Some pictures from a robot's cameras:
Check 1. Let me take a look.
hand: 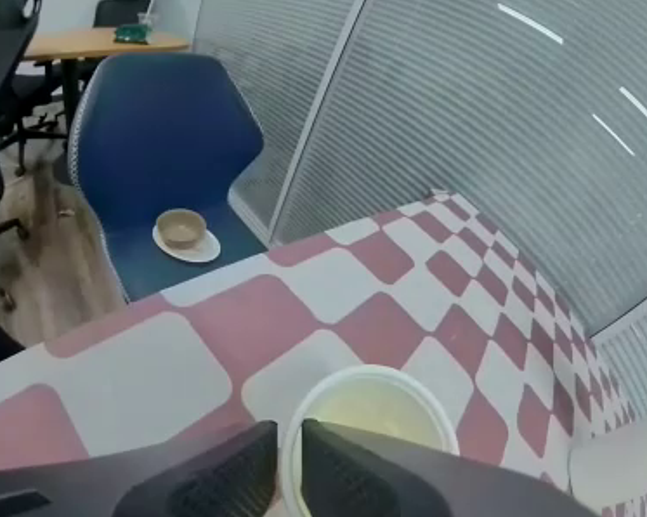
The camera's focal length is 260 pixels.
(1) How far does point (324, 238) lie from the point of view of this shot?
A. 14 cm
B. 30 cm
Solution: B.
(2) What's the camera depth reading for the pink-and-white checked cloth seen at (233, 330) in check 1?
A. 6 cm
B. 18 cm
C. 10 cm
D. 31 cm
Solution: B.
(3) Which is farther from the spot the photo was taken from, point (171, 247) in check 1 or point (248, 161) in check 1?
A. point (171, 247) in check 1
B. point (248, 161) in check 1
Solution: B.
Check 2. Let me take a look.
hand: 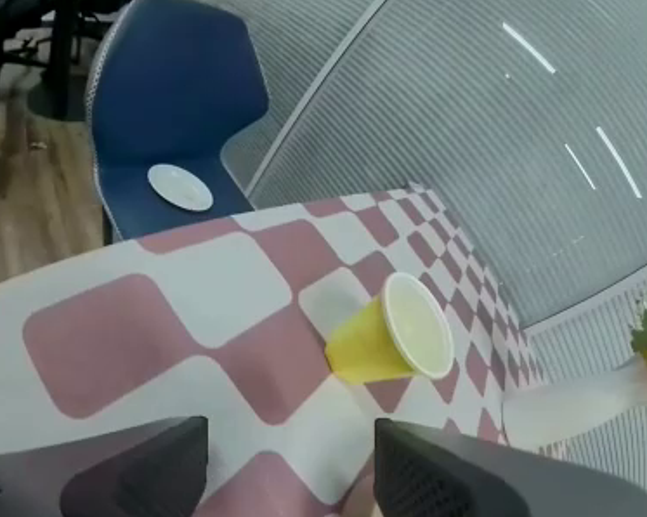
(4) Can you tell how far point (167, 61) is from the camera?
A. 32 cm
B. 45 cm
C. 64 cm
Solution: B.
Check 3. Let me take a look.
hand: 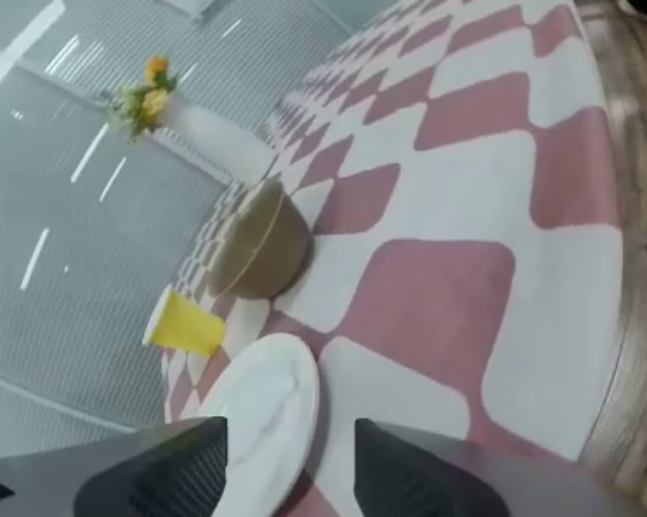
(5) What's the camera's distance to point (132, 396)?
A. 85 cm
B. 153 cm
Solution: A.
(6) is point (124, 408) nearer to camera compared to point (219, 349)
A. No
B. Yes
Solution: A.
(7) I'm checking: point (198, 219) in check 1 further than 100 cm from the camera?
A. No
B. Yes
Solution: A.
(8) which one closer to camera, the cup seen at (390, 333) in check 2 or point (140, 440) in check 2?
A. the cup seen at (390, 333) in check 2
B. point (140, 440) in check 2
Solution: B.
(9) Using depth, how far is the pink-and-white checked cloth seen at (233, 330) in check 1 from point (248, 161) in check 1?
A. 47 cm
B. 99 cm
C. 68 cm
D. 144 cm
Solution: C.
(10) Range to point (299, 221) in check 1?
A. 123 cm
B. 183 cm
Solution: A.
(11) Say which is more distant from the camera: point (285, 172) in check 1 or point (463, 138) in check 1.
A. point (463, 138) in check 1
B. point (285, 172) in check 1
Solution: B.
